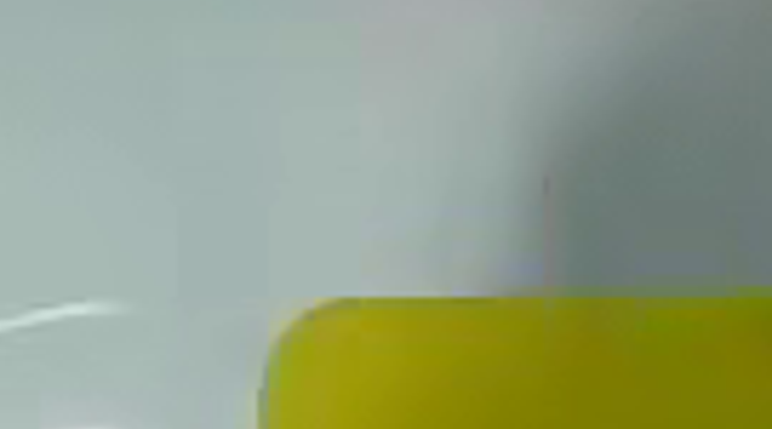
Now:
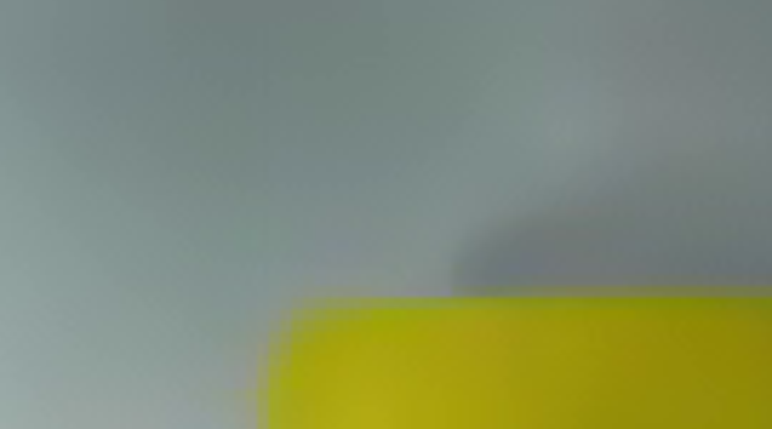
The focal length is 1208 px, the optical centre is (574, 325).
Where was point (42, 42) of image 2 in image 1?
out of view
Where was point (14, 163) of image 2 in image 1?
out of view
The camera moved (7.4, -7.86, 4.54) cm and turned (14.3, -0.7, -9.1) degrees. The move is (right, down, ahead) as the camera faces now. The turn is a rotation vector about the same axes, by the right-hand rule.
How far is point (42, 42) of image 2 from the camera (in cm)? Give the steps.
Same point in image 1: out of view, so can't triangulate
Estimated depth ~ 14.8 cm
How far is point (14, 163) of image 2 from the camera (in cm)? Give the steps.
Same point in image 1: out of view, so can't triangulate
Estimated depth ~ 14.6 cm
